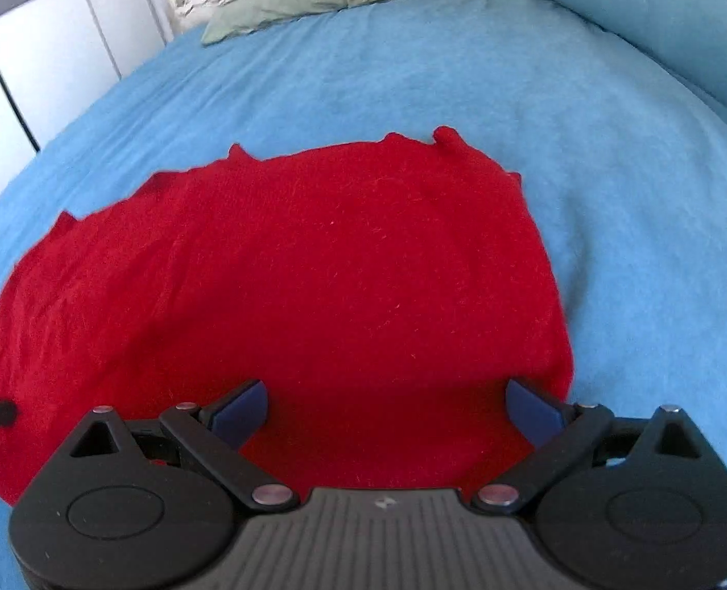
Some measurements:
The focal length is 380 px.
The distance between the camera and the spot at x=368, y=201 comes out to 174 mm.
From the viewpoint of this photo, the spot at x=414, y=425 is 125 mm away.
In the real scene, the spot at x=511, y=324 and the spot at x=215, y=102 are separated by 511 mm, point to point.
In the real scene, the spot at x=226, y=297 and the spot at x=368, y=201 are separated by 77 mm, point to point.
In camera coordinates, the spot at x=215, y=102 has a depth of 464 mm.
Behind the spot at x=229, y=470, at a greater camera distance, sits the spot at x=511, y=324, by 64 mm.
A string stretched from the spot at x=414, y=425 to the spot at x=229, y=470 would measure 73 mm.
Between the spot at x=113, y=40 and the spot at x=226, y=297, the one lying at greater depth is the spot at x=113, y=40.
